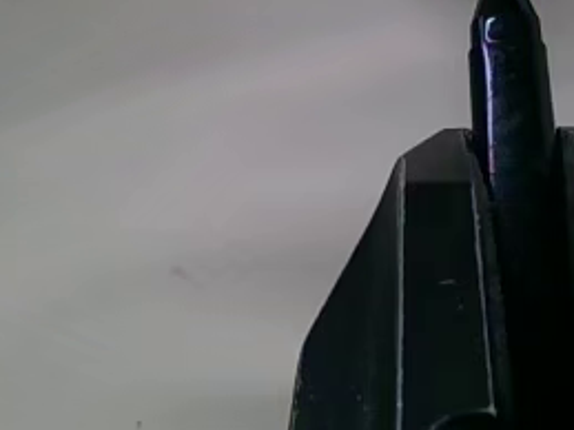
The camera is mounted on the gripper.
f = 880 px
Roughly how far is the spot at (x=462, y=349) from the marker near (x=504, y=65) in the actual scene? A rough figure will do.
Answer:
42 millimetres
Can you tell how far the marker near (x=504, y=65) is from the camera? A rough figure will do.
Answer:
93 millimetres
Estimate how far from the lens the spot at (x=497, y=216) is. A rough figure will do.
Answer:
85 millimetres
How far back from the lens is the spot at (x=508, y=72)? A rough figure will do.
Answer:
93 millimetres
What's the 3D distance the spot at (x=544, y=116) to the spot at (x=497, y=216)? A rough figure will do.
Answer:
14 millimetres
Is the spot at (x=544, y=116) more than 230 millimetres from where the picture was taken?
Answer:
no
